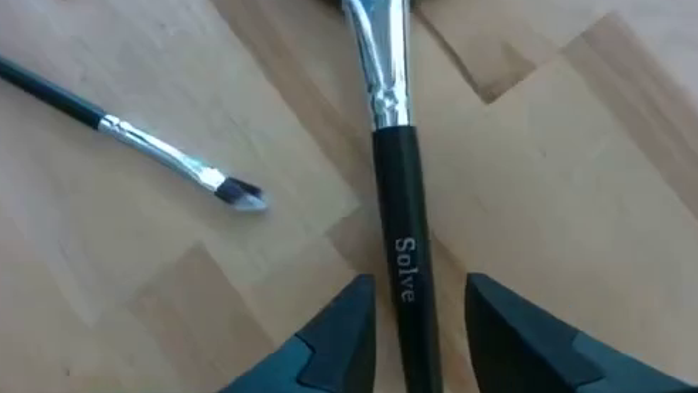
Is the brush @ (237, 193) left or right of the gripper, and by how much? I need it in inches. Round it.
left by 2
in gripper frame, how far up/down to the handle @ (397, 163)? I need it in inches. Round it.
up by 1
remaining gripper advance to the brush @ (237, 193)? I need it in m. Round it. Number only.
0.02
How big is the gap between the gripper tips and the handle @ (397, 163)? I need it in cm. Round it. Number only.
3
